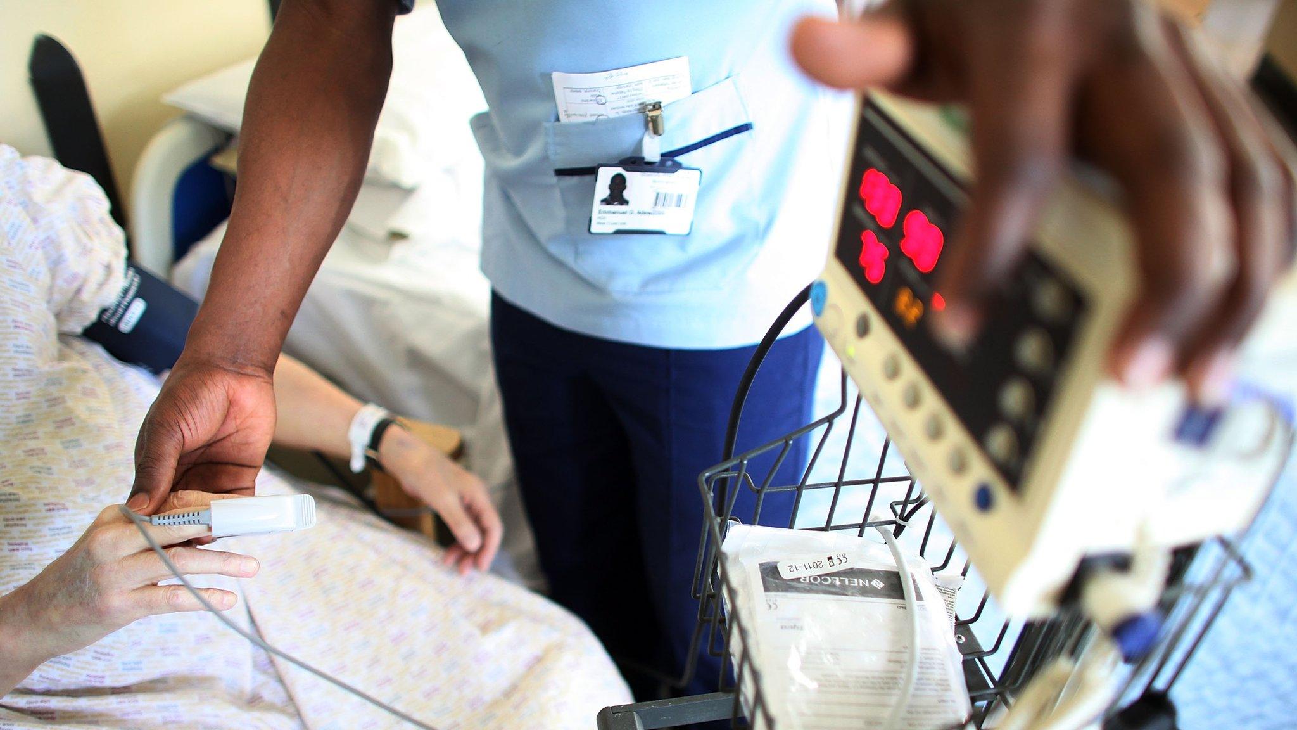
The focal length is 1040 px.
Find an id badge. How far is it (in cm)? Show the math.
Location: (645, 198)
Edge pixels: (591, 203), (696, 192)
Apparent size = √((696 − 591)² + (203 − 192)²) = 106 px
Physical size ≈ 8.6 cm
Depth = focal length × physical size / apparent size = 1040 × 8.6 / 106 = 84.4 cm
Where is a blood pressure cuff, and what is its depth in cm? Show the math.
Location: (144, 322)
Edge pixels: (104, 348), (184, 295)
Apparent size = √((184 − 104)² + (348 − 295)²) = 96 px
Physical size ≈ 10.0 cm
Depth = focal length × physical size / apparent size = 1040 × 10.0 / 96 = 108.3 cm
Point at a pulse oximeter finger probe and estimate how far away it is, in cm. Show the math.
Location: (248, 514)
Edge pixels: (149, 521), (314, 512)
Apparent size = √((314 − 149)² + (521 − 512)²) = 165 px
Physical size ≈ 10.7 cm
Depth = focal length × physical size / apparent size = 1040 × 10.7 / 165 = 67.4 cm
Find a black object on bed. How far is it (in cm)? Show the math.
Location: (71, 116)
Edge pixels: (38, 35), (123, 227)
Apparent size = √((123 − 38)² + (227 − 35)²) = 210 px
Physical size ≈ 26.2 cm
Depth = focal length × physical size / apparent size = 1040 × 26.2 / 210 = 129.8 cm
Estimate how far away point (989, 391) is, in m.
0.478
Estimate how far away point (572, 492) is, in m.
1.114
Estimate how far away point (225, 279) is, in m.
0.797
